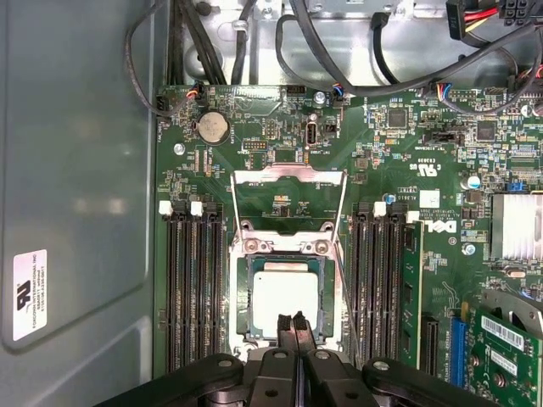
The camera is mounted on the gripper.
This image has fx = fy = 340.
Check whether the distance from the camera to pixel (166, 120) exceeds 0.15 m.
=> yes
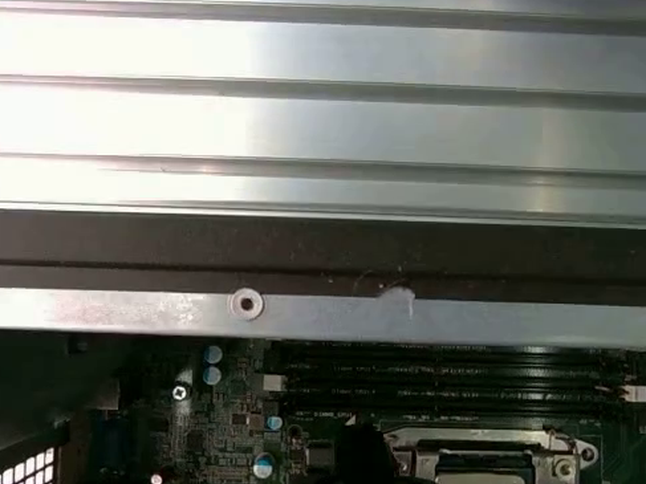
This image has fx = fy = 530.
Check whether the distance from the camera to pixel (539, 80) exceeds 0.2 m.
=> yes
